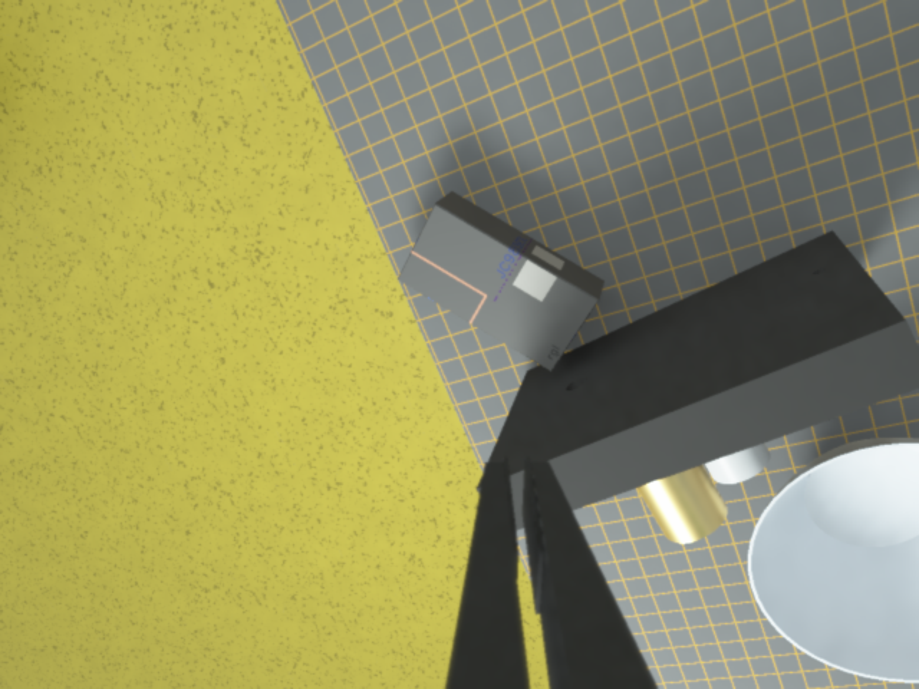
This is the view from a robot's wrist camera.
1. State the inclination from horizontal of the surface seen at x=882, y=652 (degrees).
~65°
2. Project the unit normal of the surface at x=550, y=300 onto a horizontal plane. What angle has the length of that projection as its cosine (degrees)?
~90°
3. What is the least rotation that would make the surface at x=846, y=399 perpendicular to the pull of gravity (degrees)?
~0°
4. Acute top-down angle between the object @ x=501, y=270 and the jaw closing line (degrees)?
~28°
